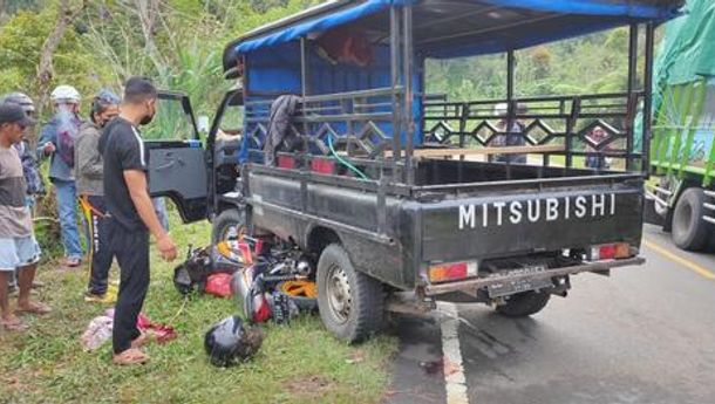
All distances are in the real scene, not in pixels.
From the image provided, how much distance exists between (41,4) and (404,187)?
24.2m

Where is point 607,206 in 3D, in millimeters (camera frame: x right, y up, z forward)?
(1726, -32, 4883)

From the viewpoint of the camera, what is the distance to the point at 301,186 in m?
5.52

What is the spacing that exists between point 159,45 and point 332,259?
1189cm

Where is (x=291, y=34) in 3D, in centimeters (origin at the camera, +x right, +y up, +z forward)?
(-51, 130, 549)

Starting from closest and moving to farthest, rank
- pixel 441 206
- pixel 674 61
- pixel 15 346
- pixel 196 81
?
pixel 441 206
pixel 15 346
pixel 674 61
pixel 196 81

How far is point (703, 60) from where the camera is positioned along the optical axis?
8.28 m

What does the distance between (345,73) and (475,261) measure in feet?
11.7

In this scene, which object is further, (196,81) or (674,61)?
(196,81)

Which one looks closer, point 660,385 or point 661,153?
point 660,385

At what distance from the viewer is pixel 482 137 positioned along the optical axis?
7.23 meters

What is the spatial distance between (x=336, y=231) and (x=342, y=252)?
0.16m

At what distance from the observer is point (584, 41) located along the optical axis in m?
35.0

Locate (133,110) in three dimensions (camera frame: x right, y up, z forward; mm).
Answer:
(-1430, 583, 4512)

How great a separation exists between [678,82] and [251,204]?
5879 mm

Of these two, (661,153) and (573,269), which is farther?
(661,153)

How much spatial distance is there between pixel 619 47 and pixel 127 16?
22.6 metres

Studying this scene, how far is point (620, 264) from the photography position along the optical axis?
4941 millimetres

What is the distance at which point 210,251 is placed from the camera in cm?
644

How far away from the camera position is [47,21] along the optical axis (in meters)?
13.8

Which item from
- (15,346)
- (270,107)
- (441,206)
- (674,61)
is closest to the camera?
(441,206)

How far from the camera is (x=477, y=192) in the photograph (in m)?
4.42

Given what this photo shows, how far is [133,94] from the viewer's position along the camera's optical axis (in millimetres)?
4492
